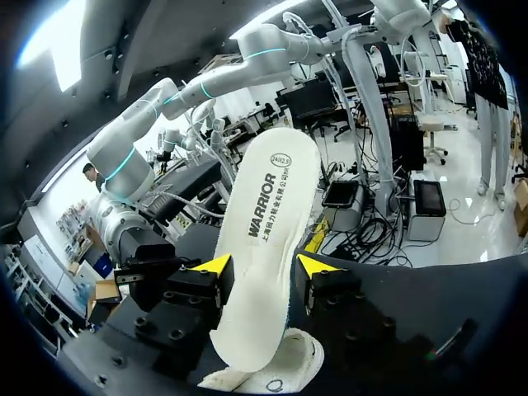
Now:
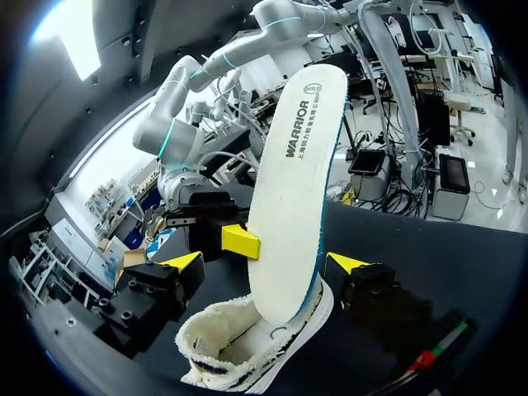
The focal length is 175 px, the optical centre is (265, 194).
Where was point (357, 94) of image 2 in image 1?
[328, 121]
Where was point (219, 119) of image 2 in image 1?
[191, 148]
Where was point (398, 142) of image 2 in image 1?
[372, 171]
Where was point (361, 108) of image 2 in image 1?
[332, 135]
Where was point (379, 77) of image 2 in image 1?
[353, 107]
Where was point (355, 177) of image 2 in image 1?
[328, 210]
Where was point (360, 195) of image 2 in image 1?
[334, 226]
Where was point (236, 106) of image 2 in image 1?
[208, 134]
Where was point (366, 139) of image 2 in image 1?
[339, 170]
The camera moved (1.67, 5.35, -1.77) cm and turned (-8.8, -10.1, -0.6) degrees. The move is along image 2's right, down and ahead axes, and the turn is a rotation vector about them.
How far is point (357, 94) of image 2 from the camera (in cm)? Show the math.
Match in image 1: (328, 121)
Lens distortion: too large to triangulate
Depth ≈ 275.8 cm
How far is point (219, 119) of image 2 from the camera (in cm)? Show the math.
Match in image 1: (191, 148)
Lens distortion: too large to triangulate
Depth ≈ 131.5 cm
